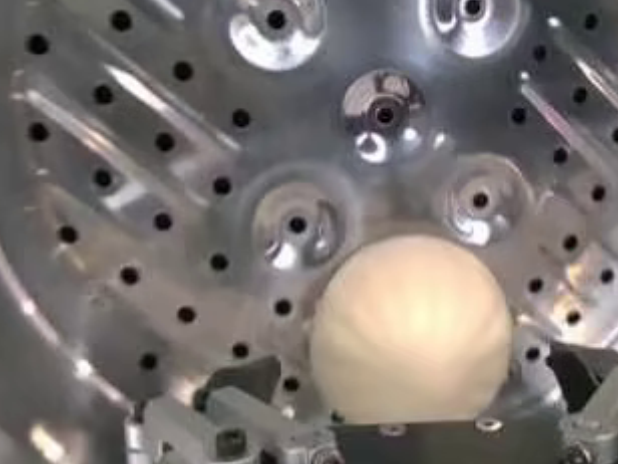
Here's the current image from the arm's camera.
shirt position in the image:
No shirt in this image
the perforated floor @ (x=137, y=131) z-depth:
9.2 inches
